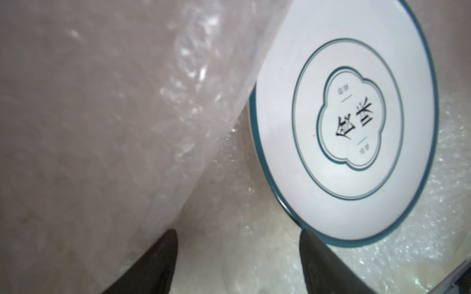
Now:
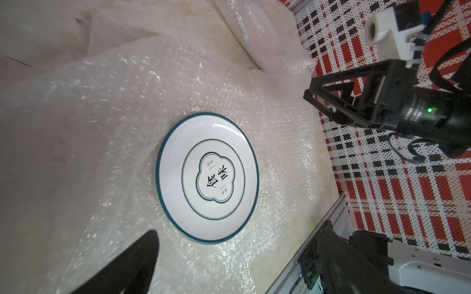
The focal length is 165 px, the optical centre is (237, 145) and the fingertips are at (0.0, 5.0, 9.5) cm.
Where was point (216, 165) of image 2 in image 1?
[354, 96]
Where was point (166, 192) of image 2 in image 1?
[267, 136]
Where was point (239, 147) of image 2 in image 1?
[398, 62]
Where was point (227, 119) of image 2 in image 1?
out of view
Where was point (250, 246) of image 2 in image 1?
[398, 249]
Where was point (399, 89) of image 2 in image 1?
out of view
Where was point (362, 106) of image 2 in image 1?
out of view
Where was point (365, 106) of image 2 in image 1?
out of view
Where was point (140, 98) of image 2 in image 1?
out of view
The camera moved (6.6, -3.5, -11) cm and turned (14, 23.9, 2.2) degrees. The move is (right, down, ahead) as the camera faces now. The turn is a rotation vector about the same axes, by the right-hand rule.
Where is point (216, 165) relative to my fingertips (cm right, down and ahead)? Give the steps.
In image 1: (354, 96)
Lens distortion: small
Without the rotation = (354, 96) rotated by (-14, -23.9, -2.2) degrees = (267, 140)
Shift in x = 267 − 216 = 51 px
Pixels from centre = 267 − 237 = 30 px
Depth = (focal length × move right − pixels from centre × move ahead) / shift = (165 × 6.6 − 30 × (-11)) / 51 = (1089 − (-330)) / 51 = 1419 / 51 = 27.8 cm
Right of the camera ≈ -3.4 cm
Down from the camera ≈ 3.3 cm
From the fingertips = (right, down, depth) − fingertips = (-3.4, 3.3, 27.8) − (0.0, 5.0, 9.5) = (-3.4, -1.7, 18.3) cm
Between the fingers? no
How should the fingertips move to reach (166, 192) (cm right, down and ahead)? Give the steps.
In image 1: (267, 136)
Lens distortion: small
Without the rotation = (267, 136) rotated by (-14, -23.9, -2.2) degrees = (197, 178)
Shift in x = 197 − 166 = 31 px
Pixels from centre = 197 − 237 = -40 px
Depth = (focal length × move right − pixels from centre × move ahead) / shift = (165 × 6.6 − (-40) × (-11)) / 31 = (1089 − 440) / 31 = 649 / 31 = 20.9 cm
Right of the camera ≈ -9.0 cm
Down from the camera ≈ 5.6 cm
From the fingertips = (right, down, depth) − fingertips = (-9.0, 5.6, 20.9) − (0.0, 5.0, 9.5) = (-9.0, 0.6, 11.4) cm
Between the fingers? no
